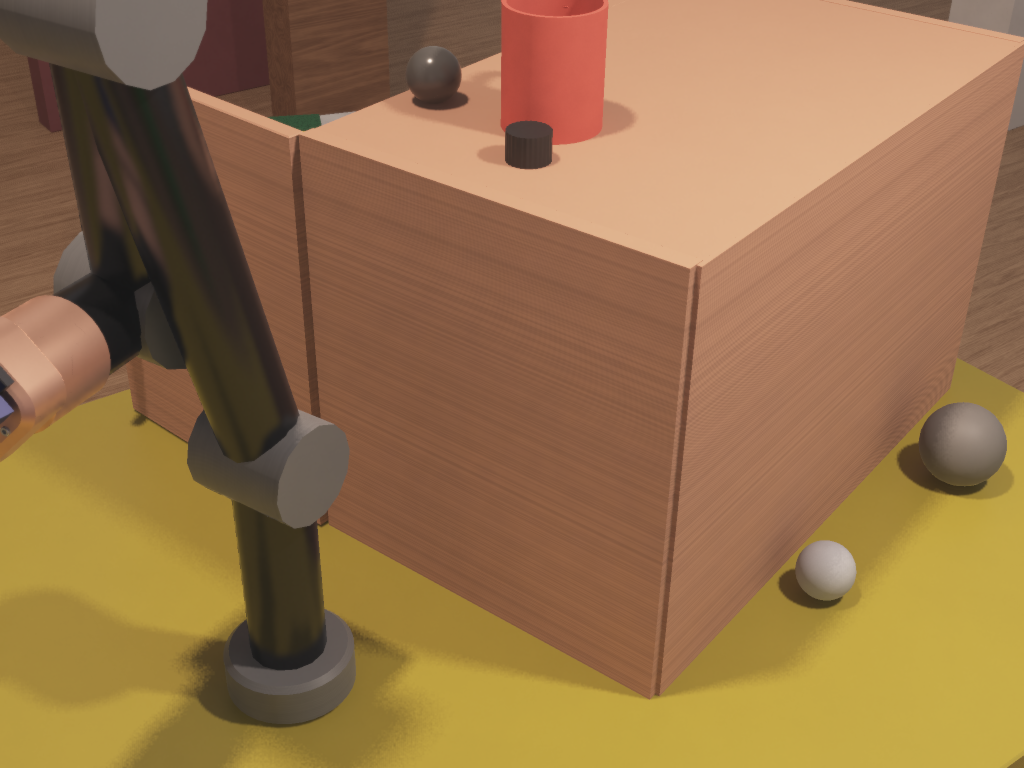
What is the direct line distance between the surface at (x=334, y=667) and the surface at (x=788, y=533) in centimeters? Just the number. 36.6
Compute the depth of the ball at pixel (x=962, y=444) in camera coordinates. (Unit: centimeters) Just the number. 110.0
Find the depth of the surface at (x=788, y=533). (Unit: centimeters) Just the number. 103.6
How far is the surface at (x=31, y=112) from where the picture was taken in centimeters? Just the number. 377.7
Please estimate how far the cap at pixel (x=528, y=145) lies from the ball at pixel (x=962, y=444). (Unit: centimeters) Just the number. 47.8
At what distance from the camera does the surface at (x=363, y=758) appear in centimeters? Just the number. 88.3
How long would a straight line from the surface at (x=363, y=758) to the surface at (x=491, y=349) be in centimeters? Just the number. 28.1
what is distance between the surface at (x=393, y=486) and the surface at (x=883, y=445)
(Unit: centimeters) Just the number. 43.7
